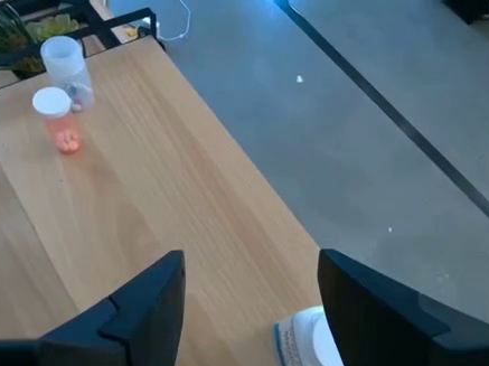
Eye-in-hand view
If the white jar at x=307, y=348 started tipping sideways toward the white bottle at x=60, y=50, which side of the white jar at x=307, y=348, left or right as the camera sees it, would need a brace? Left
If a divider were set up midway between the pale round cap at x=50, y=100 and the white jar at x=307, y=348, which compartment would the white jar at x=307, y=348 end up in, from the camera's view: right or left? Right
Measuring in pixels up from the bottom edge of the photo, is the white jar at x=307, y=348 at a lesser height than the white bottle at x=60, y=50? Yes
